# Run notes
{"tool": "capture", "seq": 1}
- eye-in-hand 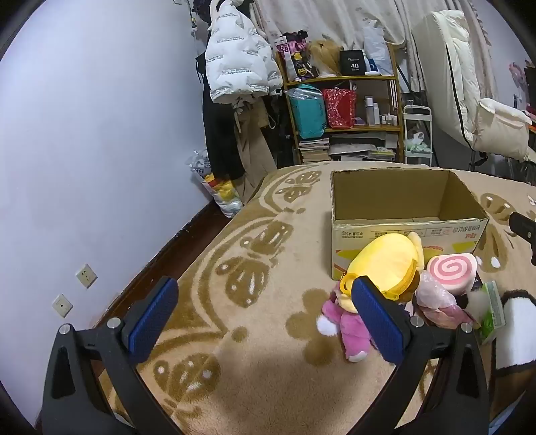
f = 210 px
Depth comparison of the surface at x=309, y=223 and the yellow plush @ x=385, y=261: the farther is the surface at x=309, y=223.
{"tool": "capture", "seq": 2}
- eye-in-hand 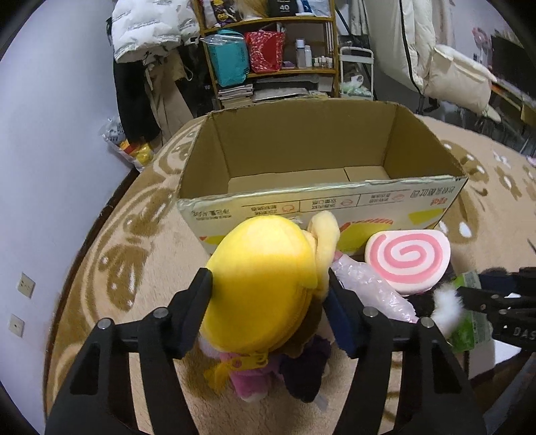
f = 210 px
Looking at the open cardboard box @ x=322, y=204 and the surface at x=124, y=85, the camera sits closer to the open cardboard box @ x=322, y=204.
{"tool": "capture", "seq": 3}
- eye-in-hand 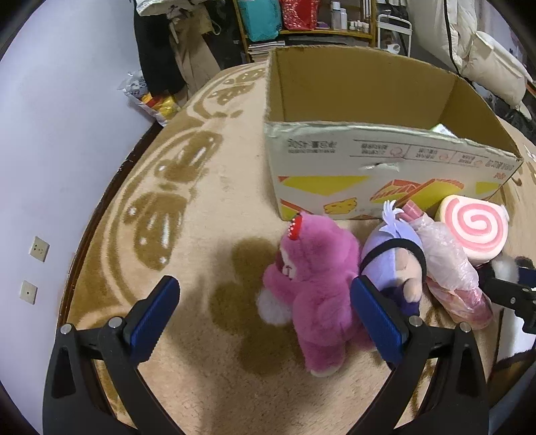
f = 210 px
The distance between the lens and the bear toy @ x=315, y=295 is 12 cm.
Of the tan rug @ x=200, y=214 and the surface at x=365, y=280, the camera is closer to the surface at x=365, y=280.
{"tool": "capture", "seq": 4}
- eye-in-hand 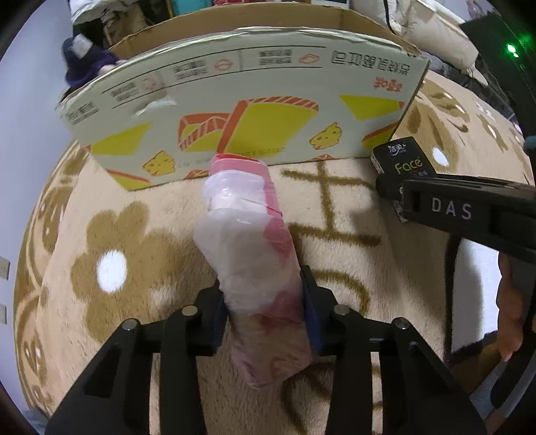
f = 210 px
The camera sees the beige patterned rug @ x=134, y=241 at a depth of 14 cm.
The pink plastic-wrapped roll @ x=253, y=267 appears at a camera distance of 10 cm.
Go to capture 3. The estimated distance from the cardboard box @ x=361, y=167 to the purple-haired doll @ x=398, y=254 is 6 cm.
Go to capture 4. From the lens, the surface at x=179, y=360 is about 5 cm away.
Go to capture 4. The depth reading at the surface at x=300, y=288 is 10 cm.
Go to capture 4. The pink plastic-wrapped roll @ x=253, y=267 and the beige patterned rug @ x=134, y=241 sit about 11 cm from each other.
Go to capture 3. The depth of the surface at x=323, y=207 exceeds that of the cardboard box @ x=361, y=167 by 5 cm.
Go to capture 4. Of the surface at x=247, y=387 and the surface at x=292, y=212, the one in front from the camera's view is the surface at x=247, y=387.
